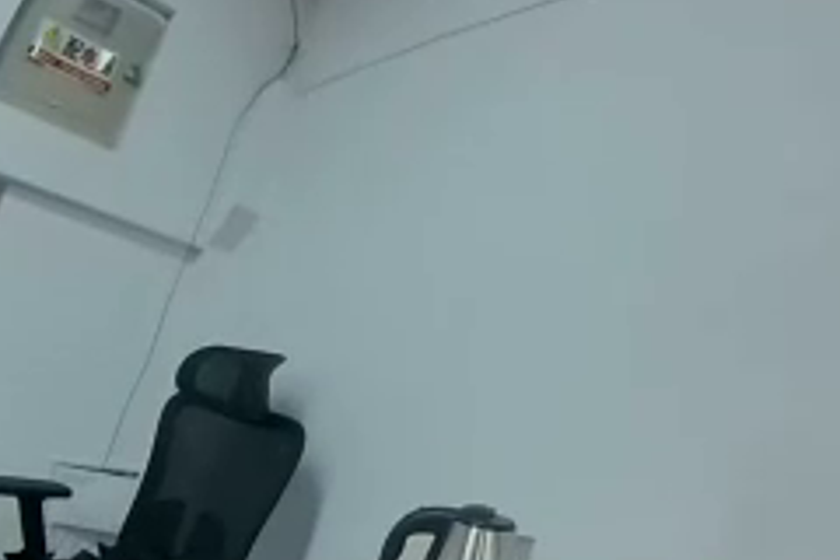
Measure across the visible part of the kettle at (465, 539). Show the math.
Real span: about 20.0 cm
Opposite edges: (390, 539), (530, 539)
Span in the image = 530 - 390 = 140 px
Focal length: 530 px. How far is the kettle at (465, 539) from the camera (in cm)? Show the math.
Distance = focal length * real span / span in the image = 530 * 20.0 / 140 = 75.7 cm
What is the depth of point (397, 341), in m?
1.204
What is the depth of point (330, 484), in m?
1.225
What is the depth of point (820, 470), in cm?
65.1
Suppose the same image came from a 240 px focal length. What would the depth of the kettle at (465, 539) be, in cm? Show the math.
Distance = focal length * real span / span in the image = 240 * 20.0 / 140 = 34.3 cm
